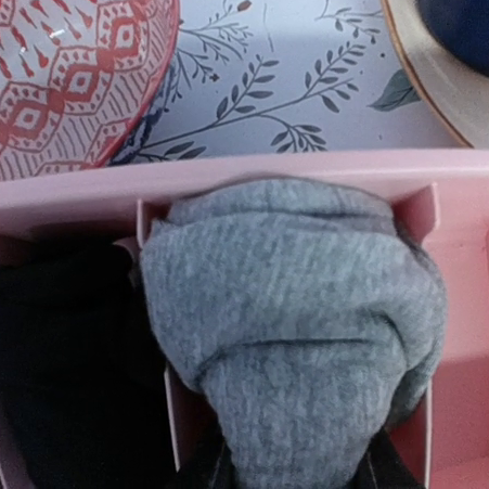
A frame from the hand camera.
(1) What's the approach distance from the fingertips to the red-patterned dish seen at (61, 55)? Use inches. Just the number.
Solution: 3.8
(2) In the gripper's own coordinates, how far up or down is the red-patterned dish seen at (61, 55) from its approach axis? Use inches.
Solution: 3.9 up
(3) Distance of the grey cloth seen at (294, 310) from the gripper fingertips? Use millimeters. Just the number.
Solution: 49
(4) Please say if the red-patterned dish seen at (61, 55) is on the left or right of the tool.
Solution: left
